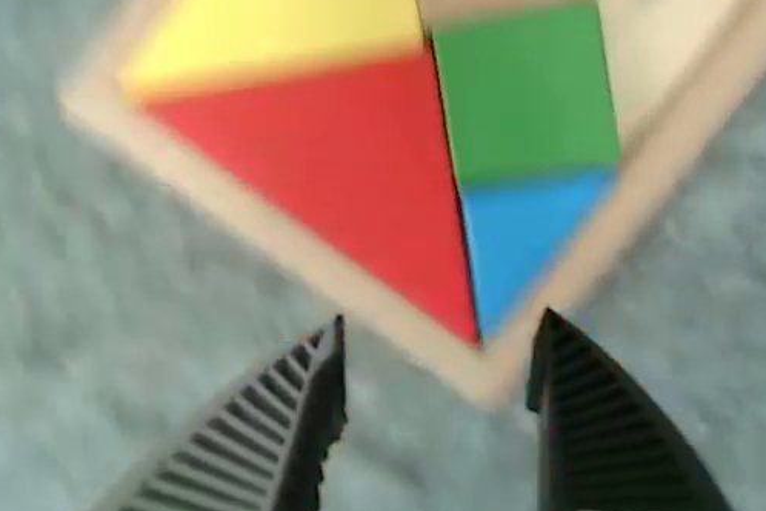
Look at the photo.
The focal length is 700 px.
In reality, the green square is 3 centimetres wide.
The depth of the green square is 14 centimetres.
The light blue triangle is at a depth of 15 centimetres.
